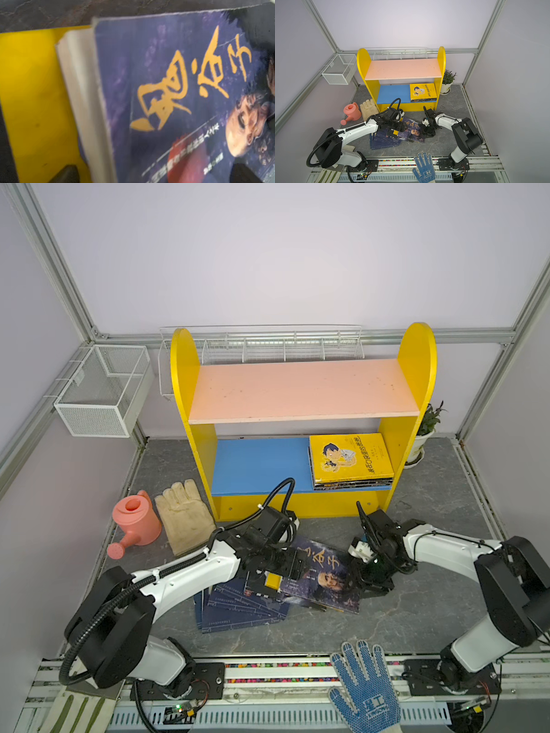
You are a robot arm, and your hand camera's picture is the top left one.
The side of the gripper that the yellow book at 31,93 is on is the left.
